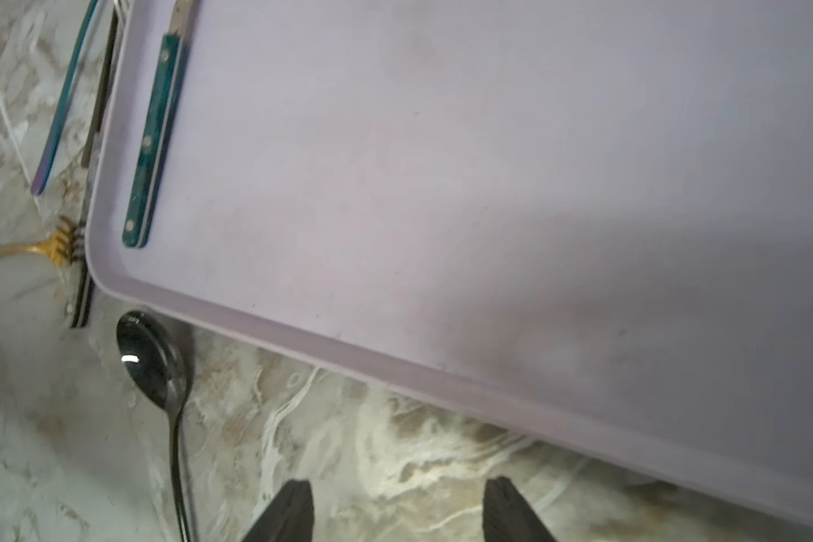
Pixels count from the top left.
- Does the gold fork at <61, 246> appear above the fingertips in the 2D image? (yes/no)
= yes
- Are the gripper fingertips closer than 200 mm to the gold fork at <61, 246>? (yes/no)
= no
